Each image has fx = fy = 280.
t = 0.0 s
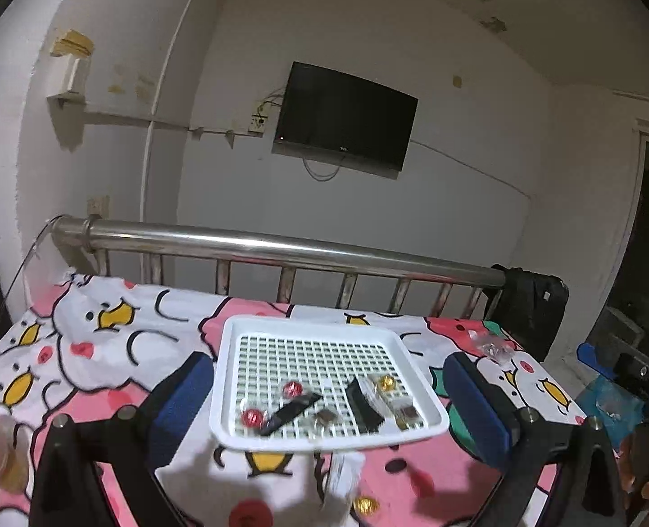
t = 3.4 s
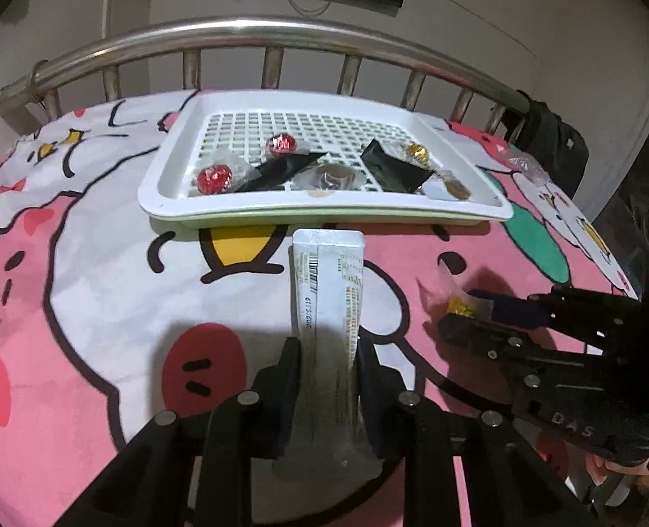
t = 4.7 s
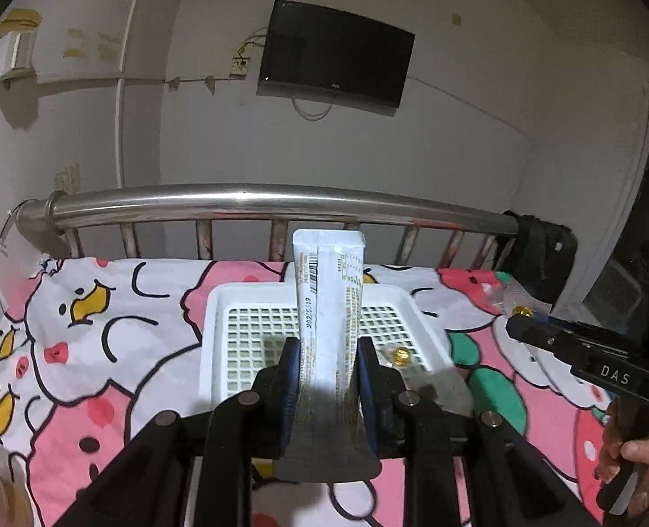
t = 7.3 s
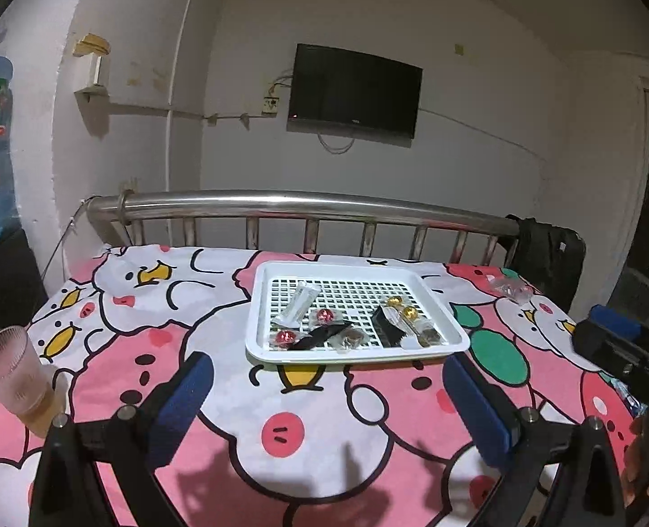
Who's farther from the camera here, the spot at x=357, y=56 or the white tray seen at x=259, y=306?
The spot at x=357, y=56.
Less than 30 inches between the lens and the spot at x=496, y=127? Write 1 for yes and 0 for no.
0
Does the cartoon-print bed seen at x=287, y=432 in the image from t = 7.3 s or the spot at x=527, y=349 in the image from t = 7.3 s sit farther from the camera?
The spot at x=527, y=349 in the image from t = 7.3 s.
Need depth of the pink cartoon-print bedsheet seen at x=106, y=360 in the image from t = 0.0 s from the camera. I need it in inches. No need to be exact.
12 inches.
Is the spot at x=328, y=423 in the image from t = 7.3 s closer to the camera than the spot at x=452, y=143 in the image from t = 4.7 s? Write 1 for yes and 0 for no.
1
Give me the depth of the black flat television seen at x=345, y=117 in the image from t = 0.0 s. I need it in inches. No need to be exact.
53 inches.
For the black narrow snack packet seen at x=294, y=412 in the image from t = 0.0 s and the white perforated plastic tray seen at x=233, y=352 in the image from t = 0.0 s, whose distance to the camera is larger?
The white perforated plastic tray.
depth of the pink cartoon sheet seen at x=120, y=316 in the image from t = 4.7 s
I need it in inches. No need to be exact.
13 inches.
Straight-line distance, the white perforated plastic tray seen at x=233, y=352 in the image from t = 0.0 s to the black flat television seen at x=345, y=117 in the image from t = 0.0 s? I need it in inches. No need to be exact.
53 inches.
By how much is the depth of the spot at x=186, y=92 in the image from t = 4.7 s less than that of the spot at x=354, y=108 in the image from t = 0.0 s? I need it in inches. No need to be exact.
10 inches.
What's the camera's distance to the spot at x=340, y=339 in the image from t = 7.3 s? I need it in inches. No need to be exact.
14 inches.
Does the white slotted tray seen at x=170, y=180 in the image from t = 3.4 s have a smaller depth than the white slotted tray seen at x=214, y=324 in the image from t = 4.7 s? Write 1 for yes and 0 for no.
1
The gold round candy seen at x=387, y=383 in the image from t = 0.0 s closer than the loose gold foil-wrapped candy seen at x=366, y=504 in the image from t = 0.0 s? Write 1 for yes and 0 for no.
0
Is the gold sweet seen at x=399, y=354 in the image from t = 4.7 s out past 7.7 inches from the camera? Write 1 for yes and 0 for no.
1
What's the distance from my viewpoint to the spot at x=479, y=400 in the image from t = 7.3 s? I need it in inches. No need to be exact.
3 inches.
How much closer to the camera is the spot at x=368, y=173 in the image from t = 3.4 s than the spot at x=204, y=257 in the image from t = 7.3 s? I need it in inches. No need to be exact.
12 inches.
